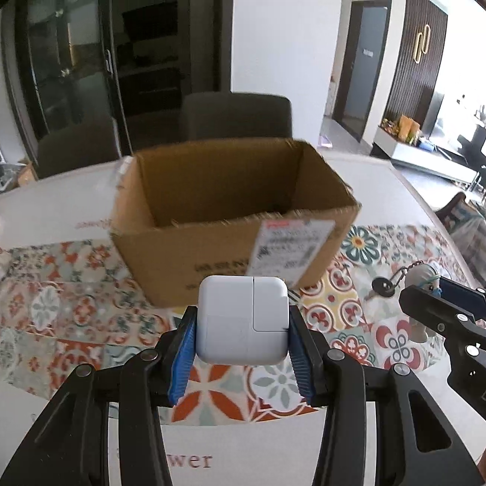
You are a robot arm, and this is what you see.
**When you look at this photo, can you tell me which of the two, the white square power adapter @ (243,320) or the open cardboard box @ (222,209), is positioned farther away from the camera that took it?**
The open cardboard box.

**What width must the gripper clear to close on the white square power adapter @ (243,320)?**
4.3 centimeters.

